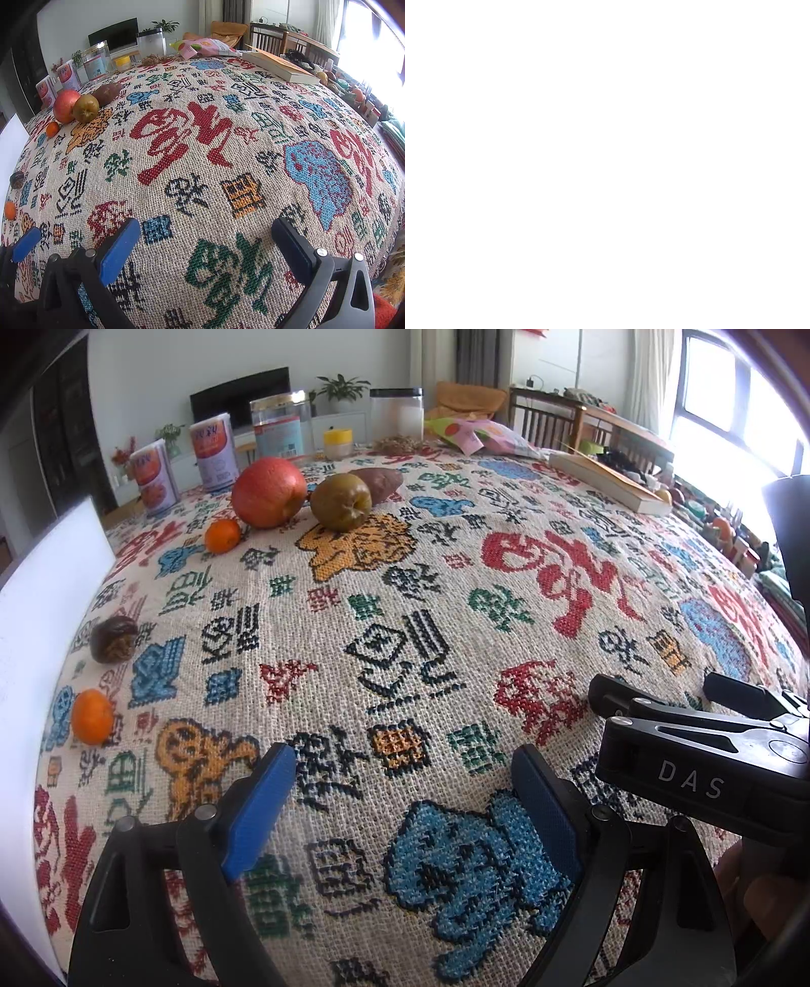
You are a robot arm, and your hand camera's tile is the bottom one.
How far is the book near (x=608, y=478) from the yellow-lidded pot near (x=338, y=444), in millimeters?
about 424 mm

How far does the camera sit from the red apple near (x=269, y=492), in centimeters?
about 21.1 cm

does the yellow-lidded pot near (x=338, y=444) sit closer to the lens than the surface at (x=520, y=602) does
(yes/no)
no

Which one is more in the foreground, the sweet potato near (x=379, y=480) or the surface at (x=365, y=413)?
the sweet potato near (x=379, y=480)

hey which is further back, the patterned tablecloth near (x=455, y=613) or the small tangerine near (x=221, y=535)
the small tangerine

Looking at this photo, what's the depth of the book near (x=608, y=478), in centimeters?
about 34.2 cm

